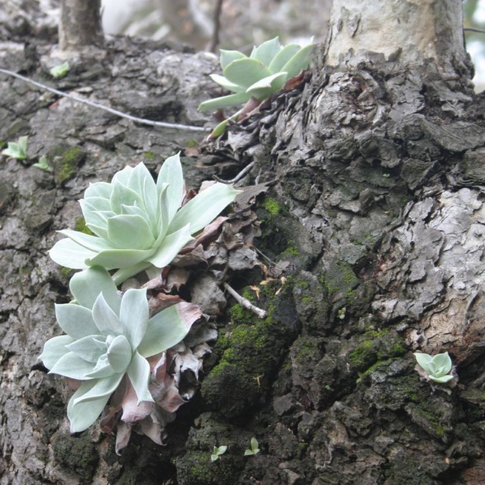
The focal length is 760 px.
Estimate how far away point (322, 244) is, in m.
0.703
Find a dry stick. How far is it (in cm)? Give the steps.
Location: (245, 302)
Endpoints: (224, 285), (265, 317)
Size in the image = sqrt((265 - 224)**2 + (317 - 285)**2) = 52 px
Physical size ~ 4.6 cm
Distance from the camera = focal length * physical size / size in the image = 760 * 4.6 / 52 = 67.2 cm
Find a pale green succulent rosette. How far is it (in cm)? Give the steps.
Location: (139, 220)
Endpoints: (52, 257), (229, 185)
Size in the image = sqrt((229 - 52)**2 + (257 - 185)**2) = 191 px
Physical size ~ 17.3 cm
Distance from the camera = focal length * physical size / size in the image = 760 * 17.3 / 191 = 68.8 cm
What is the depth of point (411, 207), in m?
0.691
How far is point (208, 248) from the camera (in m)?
0.698
